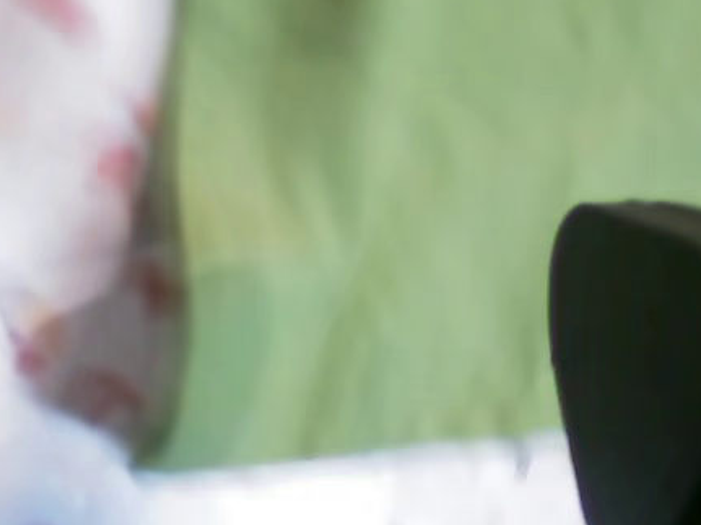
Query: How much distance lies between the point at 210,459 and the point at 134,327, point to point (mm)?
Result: That's roughly 33 mm.
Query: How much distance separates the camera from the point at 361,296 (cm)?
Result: Roughly 20.0 cm from the viewpoint.
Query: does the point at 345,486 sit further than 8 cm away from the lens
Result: yes
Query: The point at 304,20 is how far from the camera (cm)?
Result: 18.9 cm from the camera.
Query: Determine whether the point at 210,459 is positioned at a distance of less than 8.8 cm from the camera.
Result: no
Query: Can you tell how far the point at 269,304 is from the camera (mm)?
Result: Approximately 186 mm.
